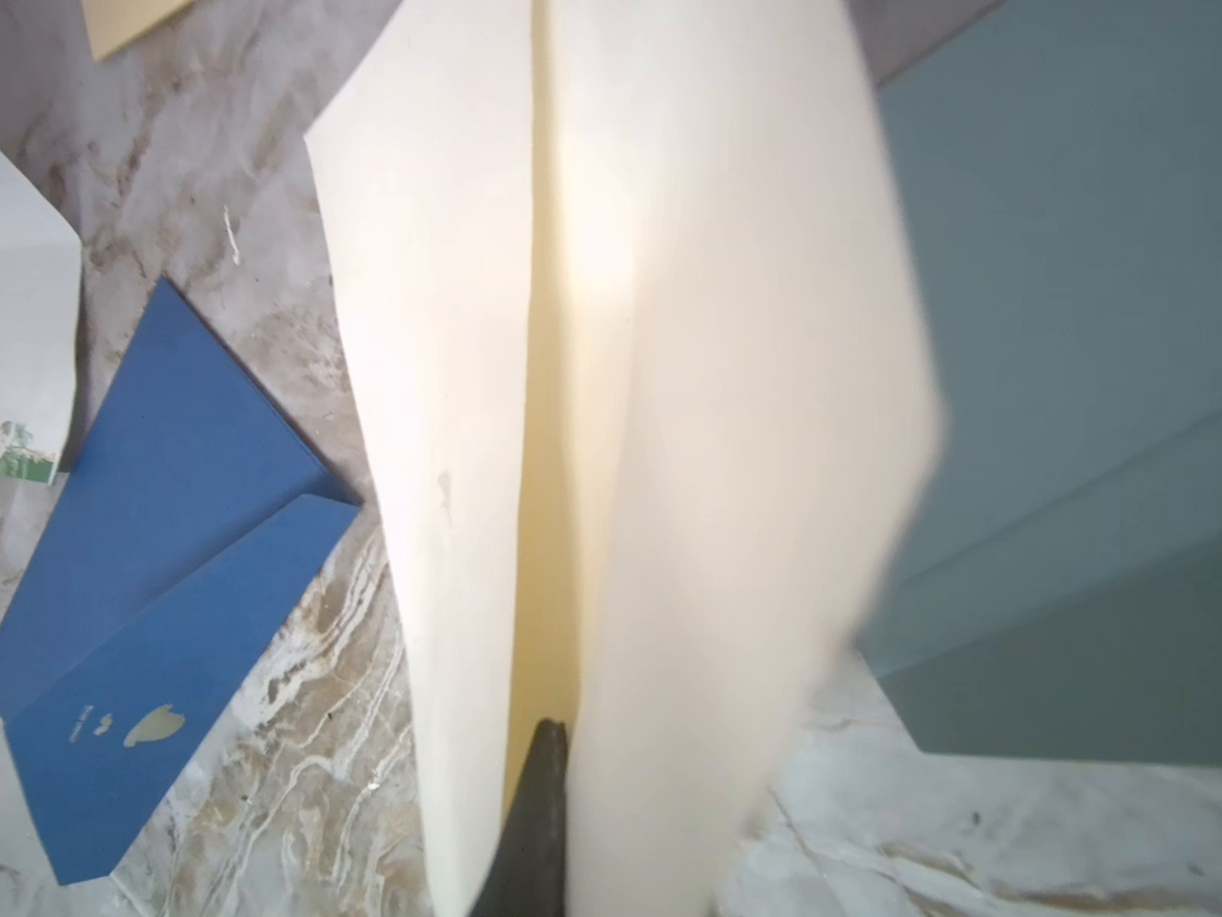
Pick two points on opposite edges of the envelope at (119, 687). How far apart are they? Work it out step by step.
True span ≈ 19.4 cm
Edges: (44, 847), (260, 391)
Span in pixels = √((260 − 44)² + (847 − 391)²) = 505 px
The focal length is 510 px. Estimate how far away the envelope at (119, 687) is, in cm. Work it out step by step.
Distance = focal length × true span / span in pixels = 510 × 19.4 / 505 = 19.6 cm
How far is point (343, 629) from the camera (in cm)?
17.2
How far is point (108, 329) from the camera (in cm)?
19.6
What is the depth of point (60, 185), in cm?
19.6
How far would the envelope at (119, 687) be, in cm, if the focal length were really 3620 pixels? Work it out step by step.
Distance = focal length × true span / span in pixels = 3620 × 19.4 / 505 = 139.1 cm
